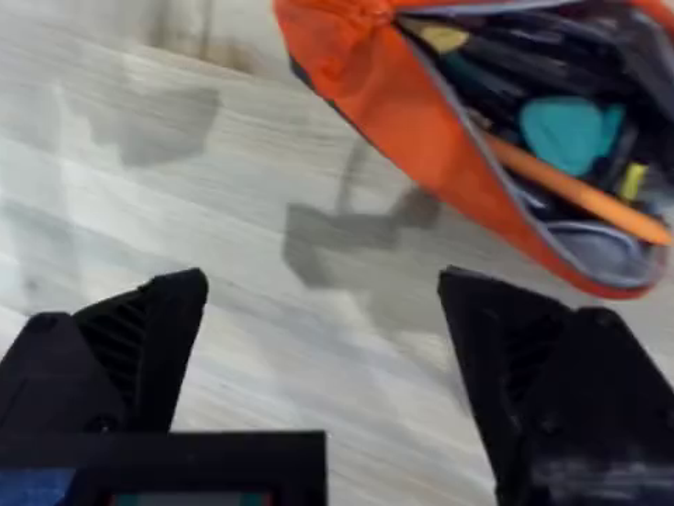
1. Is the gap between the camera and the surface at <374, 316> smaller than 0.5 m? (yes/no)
yes
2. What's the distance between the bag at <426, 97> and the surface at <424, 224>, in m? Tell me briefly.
0.111 m
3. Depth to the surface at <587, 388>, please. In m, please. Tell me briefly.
It's about 0.117 m away.
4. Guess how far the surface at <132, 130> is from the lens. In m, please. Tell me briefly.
Estimated at 0.344 m.
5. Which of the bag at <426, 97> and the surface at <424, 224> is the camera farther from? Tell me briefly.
the surface at <424, 224>
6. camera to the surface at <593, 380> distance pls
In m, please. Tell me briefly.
It's about 0.120 m away.
